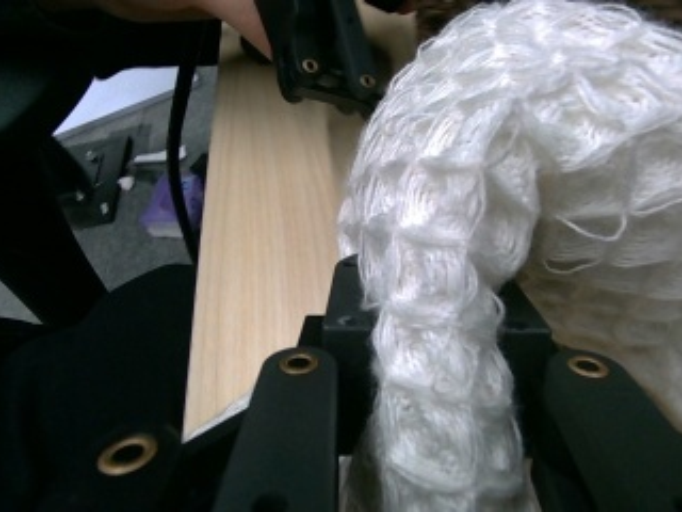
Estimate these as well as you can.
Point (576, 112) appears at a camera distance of seventy-two millimetres.
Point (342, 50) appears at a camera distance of one hundred sixty-eight millimetres.
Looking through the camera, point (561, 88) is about seventy-three millimetres away.
